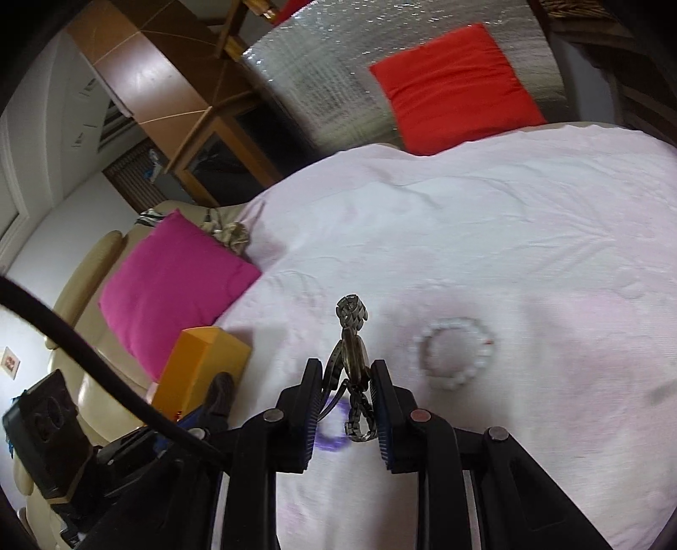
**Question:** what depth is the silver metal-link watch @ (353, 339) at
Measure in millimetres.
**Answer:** 130 millimeters.

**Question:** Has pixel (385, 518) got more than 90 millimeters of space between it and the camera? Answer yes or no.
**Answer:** Yes.

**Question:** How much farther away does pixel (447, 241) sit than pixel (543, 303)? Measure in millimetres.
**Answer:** 118 millimeters.

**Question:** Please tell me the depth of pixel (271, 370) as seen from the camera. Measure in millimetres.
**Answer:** 319 millimeters.

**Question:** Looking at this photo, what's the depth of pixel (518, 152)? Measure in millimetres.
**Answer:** 316 millimeters.

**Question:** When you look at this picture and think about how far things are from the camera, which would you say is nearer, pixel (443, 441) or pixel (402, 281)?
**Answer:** Pixel (443, 441).

